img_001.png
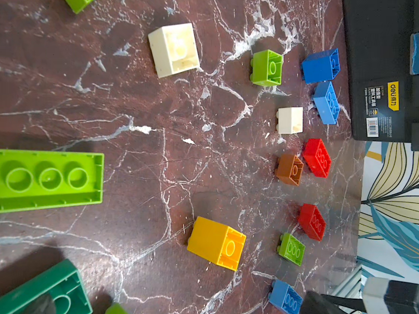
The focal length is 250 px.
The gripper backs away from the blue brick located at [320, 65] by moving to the left.
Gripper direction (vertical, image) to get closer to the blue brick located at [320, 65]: up.
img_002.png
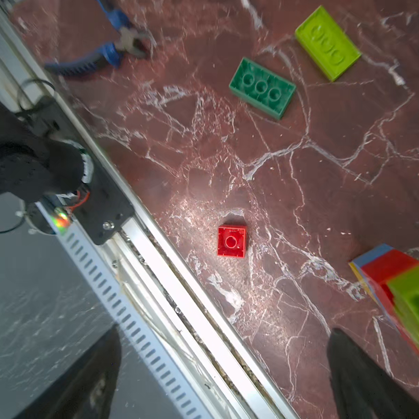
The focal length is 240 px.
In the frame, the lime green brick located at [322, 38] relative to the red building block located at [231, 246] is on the right.
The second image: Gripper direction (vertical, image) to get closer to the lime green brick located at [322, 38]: up.
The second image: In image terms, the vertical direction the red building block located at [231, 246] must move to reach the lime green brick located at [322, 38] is up.
